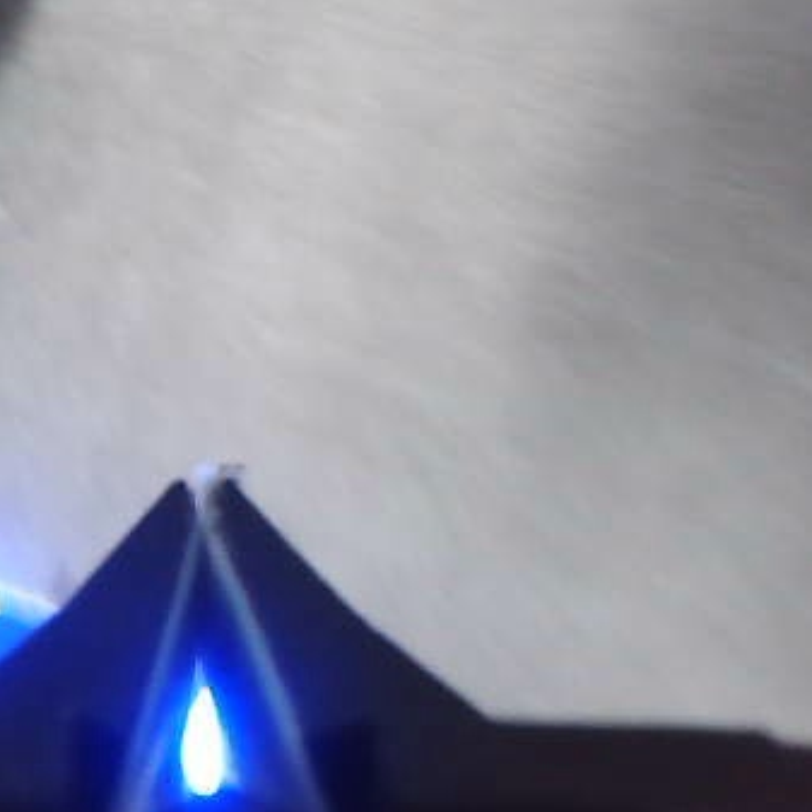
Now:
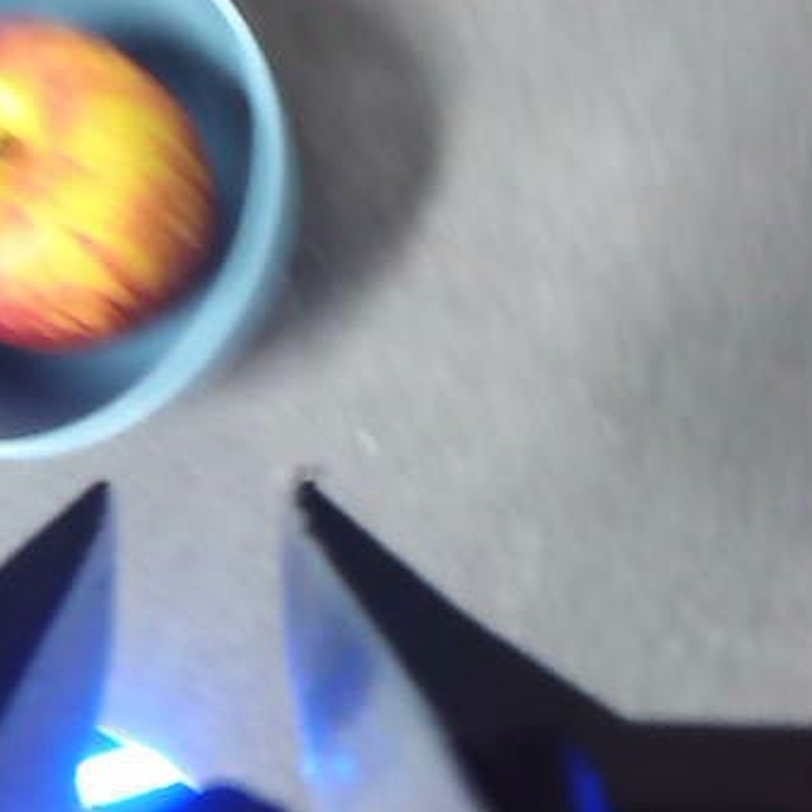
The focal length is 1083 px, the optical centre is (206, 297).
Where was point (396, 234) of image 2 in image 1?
[13, 19]
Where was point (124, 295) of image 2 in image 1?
out of view
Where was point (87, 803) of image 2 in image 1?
on the gripper
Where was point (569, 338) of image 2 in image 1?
[161, 105]
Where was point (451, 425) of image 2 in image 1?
[65, 187]
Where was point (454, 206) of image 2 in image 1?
out of view
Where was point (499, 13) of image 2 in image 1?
out of view
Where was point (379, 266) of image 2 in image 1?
out of view
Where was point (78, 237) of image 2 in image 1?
out of view
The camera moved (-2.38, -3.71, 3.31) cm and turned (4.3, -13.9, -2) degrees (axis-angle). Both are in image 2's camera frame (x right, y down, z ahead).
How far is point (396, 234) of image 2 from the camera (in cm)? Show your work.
Same point in image 1: (13, 19)
Lens distortion: small
Without the rotation = (13, 19) rotated by (-4.3, 13.9, 2) degrees = (287, 106)
Disparity in y = 106 − 234 = -128 px
Pixels from centre = 106 − 297 = -191 px
Depth = (focal length × move down − pixels from centre × move ahead) / disparity = (1083 × (-3.71) − (-191) × 3.31) / (-128) = (-4017.93 − (-632.21)) / (-128) = -3385.72 / (-128) = 26.5 cm
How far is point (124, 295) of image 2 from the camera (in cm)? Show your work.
Same point in image 1: out of view, so can't triangulate
Depth ≈ 23.4 cm
